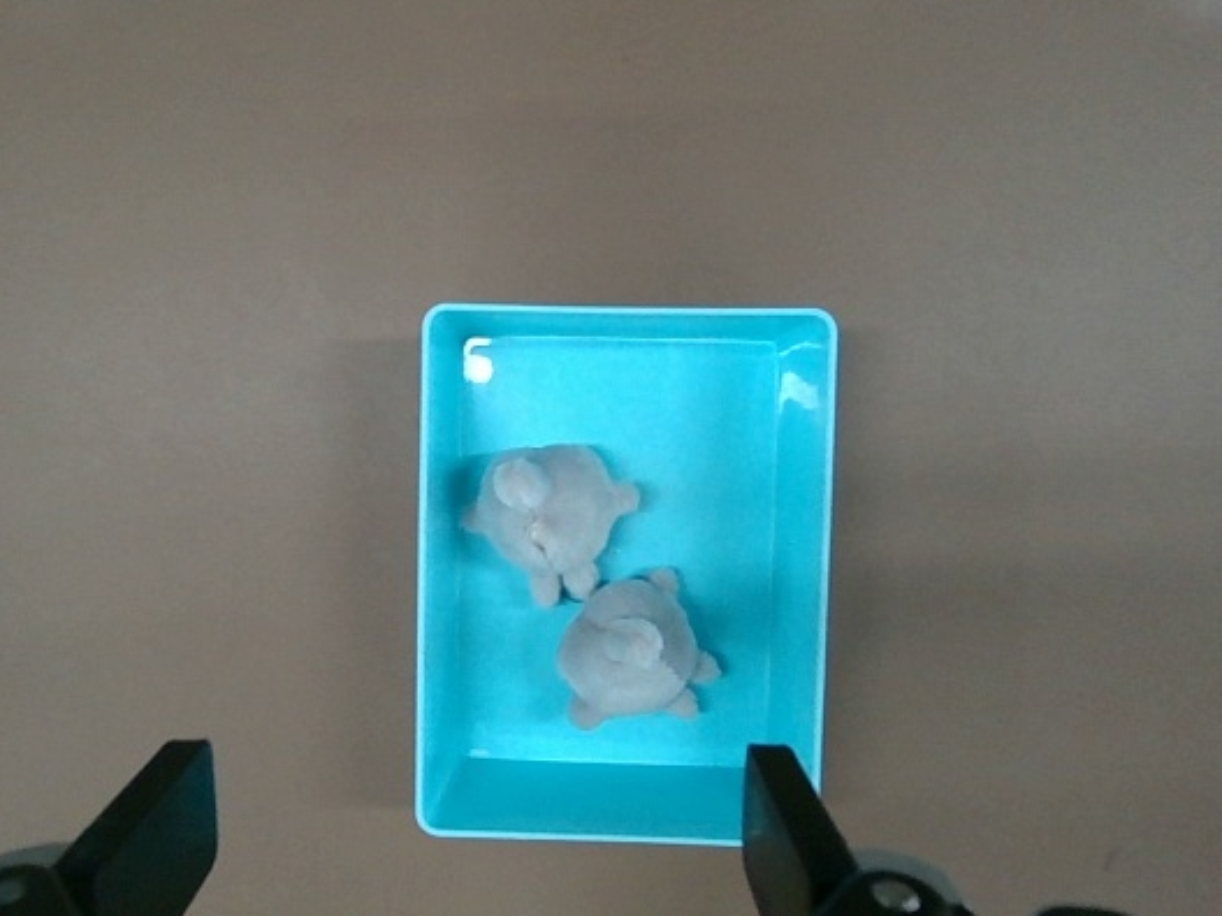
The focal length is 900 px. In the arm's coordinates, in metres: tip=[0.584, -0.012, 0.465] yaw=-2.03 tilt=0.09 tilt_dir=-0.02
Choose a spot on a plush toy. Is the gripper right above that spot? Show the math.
Plush toy: at (546, 506)
Where the gripper would land: (547, 552)
Offset right in the image ≈ 0.000 m
Offset up in the image ≈ 0.029 m
Image right, in the arm's axes = (cos(yaw), sin(yaw)) = (cos(-2.03), sin(-2.03)) = (-0.443, -0.896)
Image up, in the arm's axes = (-sin(yaw), cos(yaw)) = (0.896, -0.443)
Move = offset right × image right + offset up × image up = 0.000 × (-0.443, -0.896) + 0.029 × (0.896, -0.443) = (0.026, -0.013) m
Target = tip + move = (0.584, -0.012) + (0.026, -0.013) = (0.610, -0.025) m
Length of the move = √(0.026² + (-0.013)²) = 0.029 m
Lined up (within 0.02 m)? 0.029 ≥ 0.02, so no
